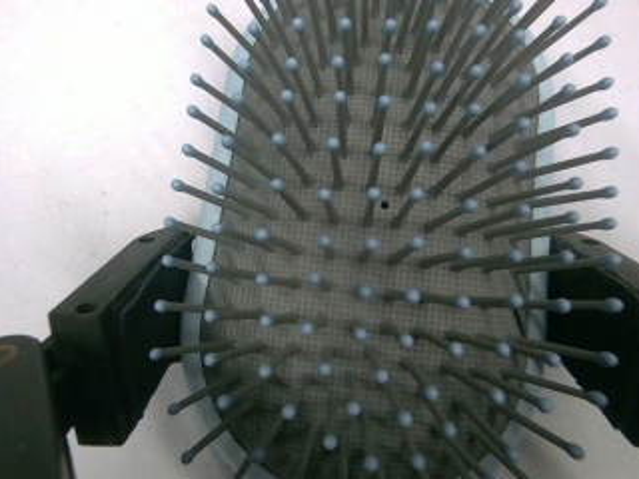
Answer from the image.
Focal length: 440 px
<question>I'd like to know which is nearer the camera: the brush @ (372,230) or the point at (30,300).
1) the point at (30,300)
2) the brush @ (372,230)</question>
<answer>2)</answer>
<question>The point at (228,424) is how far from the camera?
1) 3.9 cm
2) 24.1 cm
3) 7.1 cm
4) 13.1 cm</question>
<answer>3)</answer>
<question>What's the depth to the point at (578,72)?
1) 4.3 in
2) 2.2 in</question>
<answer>1)</answer>
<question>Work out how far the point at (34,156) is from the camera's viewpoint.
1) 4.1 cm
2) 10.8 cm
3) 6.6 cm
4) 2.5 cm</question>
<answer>2)</answer>
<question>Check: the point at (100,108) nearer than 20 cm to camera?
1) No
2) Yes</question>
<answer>2)</answer>
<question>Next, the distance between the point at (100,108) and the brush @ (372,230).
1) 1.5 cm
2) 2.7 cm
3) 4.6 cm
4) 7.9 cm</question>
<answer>4)</answer>
